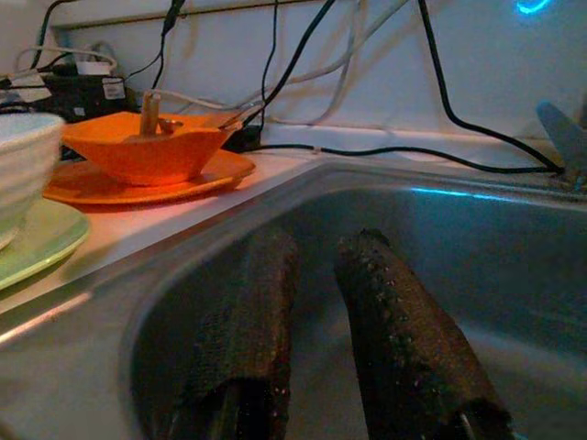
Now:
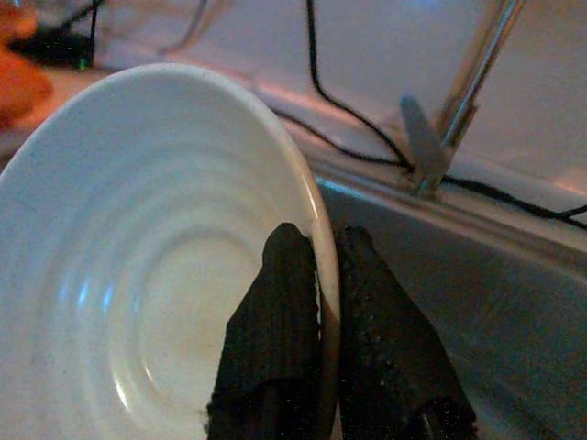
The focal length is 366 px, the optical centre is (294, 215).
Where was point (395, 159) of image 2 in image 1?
[541, 164]
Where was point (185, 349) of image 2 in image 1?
hidden
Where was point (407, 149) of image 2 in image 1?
[553, 154]
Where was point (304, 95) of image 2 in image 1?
[437, 129]
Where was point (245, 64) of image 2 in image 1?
[379, 117]
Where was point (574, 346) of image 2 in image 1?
out of view
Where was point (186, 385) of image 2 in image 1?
hidden
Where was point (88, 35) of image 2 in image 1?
[257, 126]
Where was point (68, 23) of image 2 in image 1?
[244, 121]
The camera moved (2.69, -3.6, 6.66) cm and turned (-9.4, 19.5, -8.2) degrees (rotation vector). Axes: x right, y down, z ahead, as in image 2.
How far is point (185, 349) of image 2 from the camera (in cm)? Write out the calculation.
Match in image 1: hidden, so can't triangulate
Estimated depth: about 13.7 cm
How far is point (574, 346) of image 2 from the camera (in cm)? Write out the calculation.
Match in image 1: out of view, so can't triangulate
Estimated depth: about 30.8 cm
